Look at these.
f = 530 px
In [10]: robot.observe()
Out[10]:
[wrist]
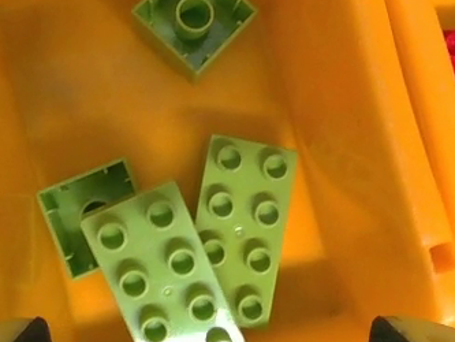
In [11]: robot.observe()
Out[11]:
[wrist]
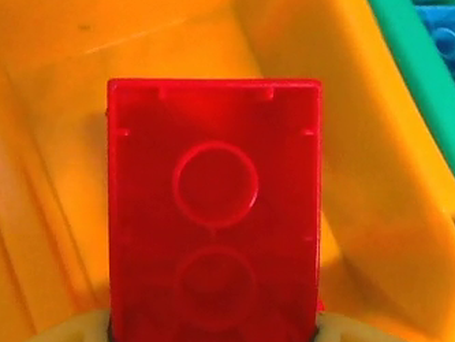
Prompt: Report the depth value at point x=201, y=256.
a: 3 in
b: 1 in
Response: a

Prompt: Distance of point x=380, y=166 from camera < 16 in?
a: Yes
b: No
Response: a

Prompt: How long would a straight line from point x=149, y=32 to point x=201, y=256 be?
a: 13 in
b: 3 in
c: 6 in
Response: c

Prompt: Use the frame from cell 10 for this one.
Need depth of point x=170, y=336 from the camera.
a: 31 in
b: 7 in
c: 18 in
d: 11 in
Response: b

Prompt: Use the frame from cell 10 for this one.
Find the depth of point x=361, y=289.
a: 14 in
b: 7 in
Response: b

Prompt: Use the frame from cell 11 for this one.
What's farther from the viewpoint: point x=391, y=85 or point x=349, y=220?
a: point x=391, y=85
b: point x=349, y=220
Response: b

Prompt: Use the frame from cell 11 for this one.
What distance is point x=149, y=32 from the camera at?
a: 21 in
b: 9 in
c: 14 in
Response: b

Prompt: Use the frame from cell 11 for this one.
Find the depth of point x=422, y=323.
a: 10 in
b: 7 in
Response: b

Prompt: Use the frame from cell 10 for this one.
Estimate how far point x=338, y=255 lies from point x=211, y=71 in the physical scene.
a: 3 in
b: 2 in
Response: a

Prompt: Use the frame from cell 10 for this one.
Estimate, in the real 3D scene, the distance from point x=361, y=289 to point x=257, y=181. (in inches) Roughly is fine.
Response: 2 in

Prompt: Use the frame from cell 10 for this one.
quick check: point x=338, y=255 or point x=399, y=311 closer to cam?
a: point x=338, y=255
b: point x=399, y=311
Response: b

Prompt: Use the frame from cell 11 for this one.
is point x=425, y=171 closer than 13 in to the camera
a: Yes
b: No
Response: a

